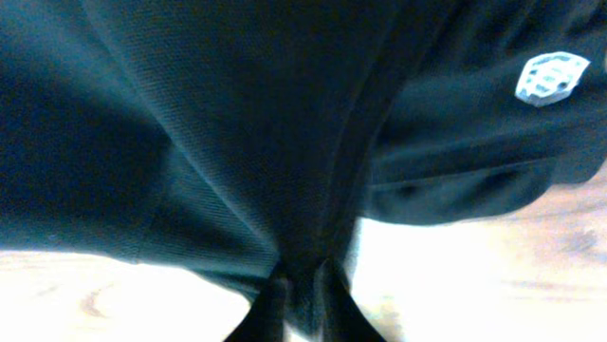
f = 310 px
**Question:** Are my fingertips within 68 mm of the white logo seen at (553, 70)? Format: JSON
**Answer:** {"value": false}

